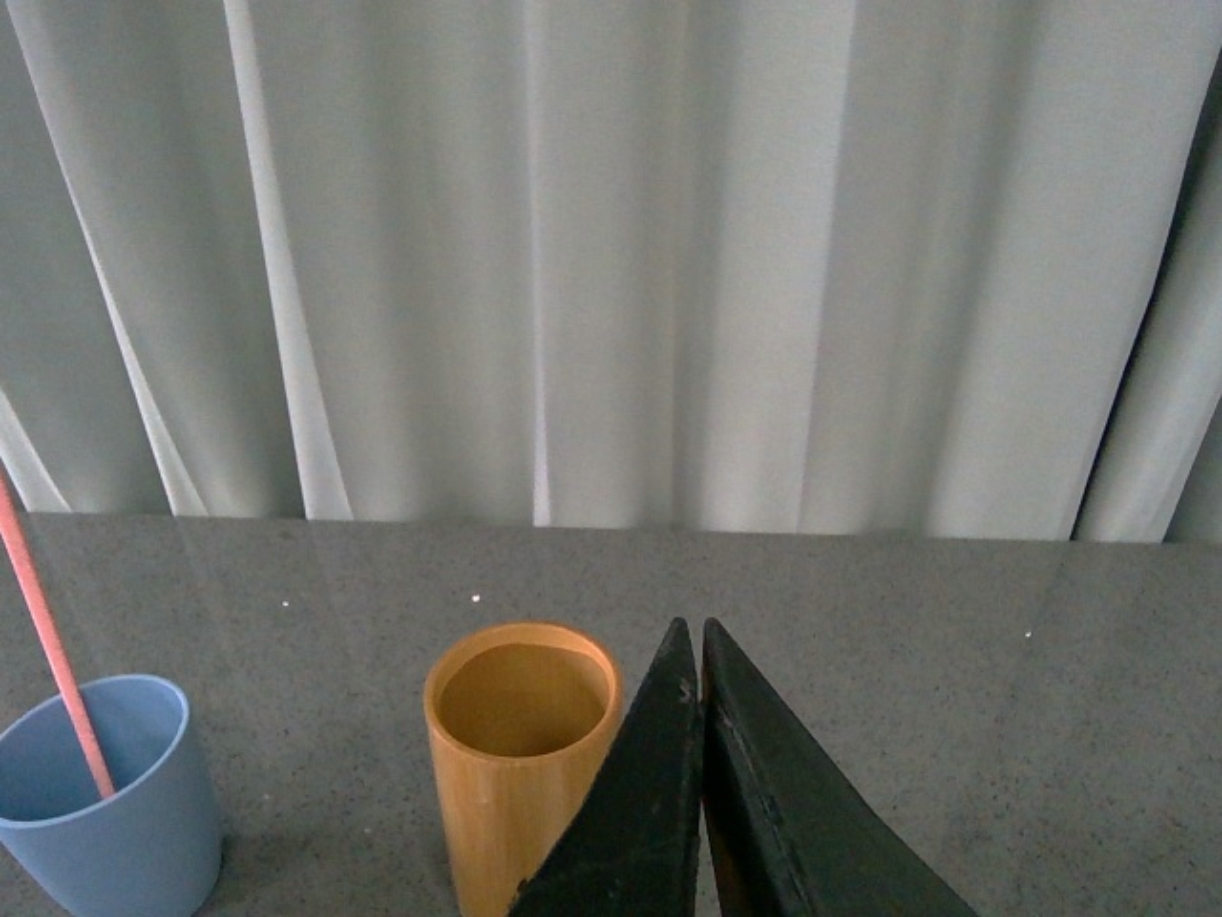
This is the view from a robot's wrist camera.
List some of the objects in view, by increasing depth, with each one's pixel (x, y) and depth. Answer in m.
- blue cup: [151, 849]; 0.316 m
- orange cup: [522, 719]; 0.359 m
- gray curtain: [921, 266]; 0.542 m

